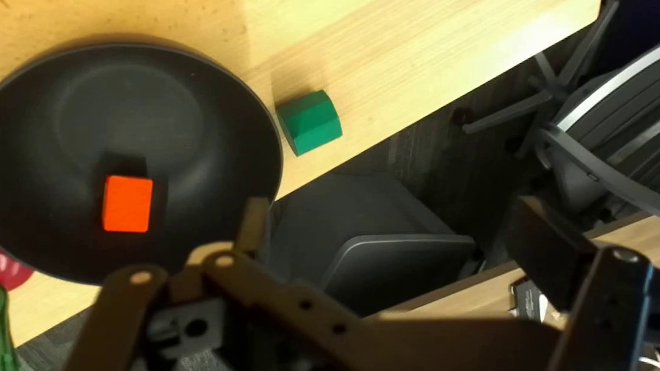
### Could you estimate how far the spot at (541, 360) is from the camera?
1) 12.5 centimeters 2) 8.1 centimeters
2

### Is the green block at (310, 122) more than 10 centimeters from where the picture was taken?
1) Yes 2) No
1

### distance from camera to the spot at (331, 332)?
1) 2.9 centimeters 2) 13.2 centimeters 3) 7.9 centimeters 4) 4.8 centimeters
3

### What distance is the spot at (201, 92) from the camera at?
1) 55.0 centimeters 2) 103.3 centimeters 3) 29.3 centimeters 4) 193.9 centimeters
3

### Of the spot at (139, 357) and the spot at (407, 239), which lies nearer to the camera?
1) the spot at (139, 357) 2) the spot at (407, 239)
1

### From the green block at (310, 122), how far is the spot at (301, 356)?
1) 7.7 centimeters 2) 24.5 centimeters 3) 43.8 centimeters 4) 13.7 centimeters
2

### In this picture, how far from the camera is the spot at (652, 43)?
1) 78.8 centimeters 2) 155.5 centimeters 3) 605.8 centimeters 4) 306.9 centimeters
2

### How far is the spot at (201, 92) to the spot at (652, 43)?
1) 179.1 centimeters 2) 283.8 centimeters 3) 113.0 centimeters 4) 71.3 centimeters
1

